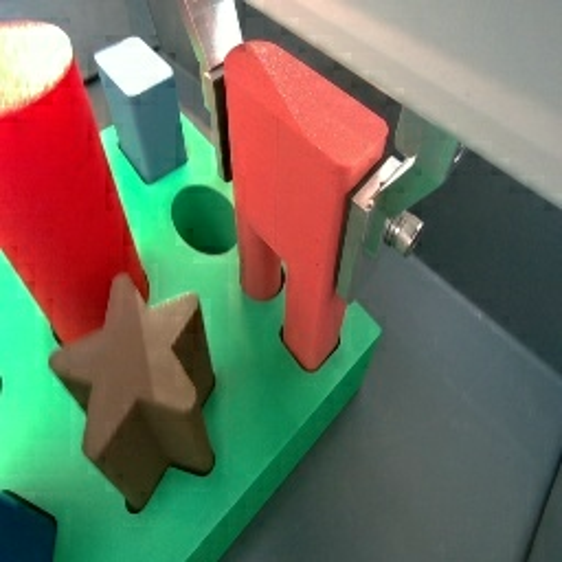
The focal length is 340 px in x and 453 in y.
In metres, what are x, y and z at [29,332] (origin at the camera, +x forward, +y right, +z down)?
(0.180, -0.130, 0.021)

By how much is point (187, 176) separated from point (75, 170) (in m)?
0.12

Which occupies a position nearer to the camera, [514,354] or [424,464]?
[424,464]

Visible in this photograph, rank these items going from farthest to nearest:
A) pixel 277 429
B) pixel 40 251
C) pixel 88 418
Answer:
pixel 277 429, pixel 40 251, pixel 88 418

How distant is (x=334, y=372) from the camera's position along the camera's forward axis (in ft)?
0.57

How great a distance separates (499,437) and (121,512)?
0.21 m

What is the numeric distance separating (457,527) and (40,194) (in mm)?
229

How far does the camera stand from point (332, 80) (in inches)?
10.52

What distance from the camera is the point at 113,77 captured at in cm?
20.8

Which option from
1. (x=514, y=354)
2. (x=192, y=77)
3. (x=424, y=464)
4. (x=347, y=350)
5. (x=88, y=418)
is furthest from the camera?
(x=192, y=77)

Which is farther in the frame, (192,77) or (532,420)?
(192,77)

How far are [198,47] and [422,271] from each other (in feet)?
0.69

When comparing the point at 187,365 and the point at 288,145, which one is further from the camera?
the point at 187,365

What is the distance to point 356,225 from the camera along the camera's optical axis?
112 millimetres

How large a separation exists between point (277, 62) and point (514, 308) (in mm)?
210

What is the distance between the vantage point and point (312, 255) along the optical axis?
0.432 ft

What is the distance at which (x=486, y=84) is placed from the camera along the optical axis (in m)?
0.06

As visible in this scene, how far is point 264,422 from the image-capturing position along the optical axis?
160 millimetres

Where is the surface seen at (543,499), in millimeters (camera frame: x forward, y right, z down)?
(192, 152, 93)

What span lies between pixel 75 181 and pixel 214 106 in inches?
2.34

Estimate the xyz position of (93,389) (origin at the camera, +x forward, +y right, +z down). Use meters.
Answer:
(0.113, -0.060, 0.027)

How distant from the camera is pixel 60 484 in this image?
0.14 meters

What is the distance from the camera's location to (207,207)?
248mm
